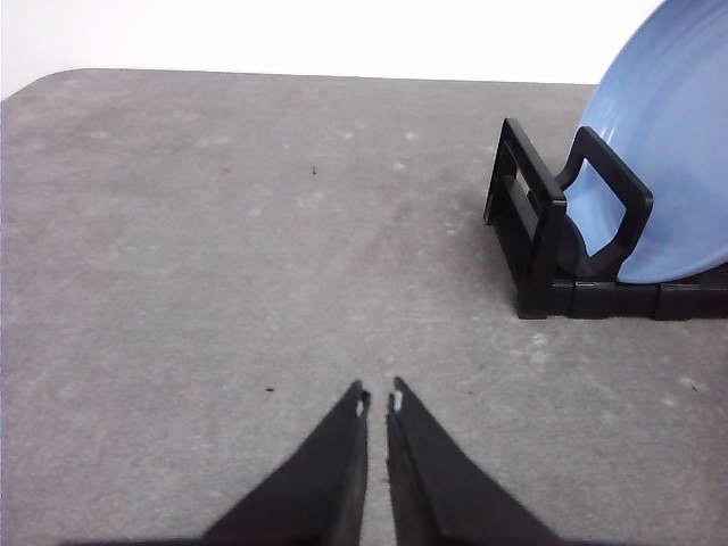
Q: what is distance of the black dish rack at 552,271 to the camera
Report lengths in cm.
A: about 29.6 cm
